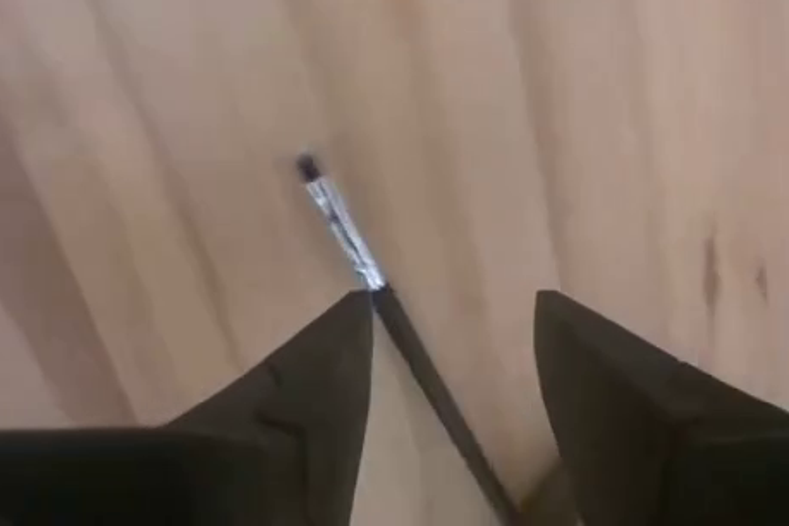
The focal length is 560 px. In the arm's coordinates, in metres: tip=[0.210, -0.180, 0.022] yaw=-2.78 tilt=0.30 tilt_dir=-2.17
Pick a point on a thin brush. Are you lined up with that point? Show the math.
Thin brush: at (348, 236)
Going straight down, the gripper lands at: (413, 268)
Offset right in the image ≈ -0.017 m
Offset up in the image ≈ 0.010 m
Image right, in the arm's axes = (cos(yaw), sin(yaw)) = (cos(-2.78), sin(-2.78)) = (-0.935, -0.354)
Image up, in the arm's axes = (-sin(yaw), cos(yaw)) = (0.354, -0.935)
Move = offset right · image right + offset up · image up = -0.017 · (-0.935, -0.354) + 0.010 · (0.354, -0.935) = (0.019, -0.003) m
Target = tip + move = (0.210, -0.180) + (0.019, -0.003) = (0.229, -0.183) m
Distance to move = √(0.019² + (-0.003)²) = 0.019 m
Lined up (within 0.02 m)? 0.019 < 0.02, so yes
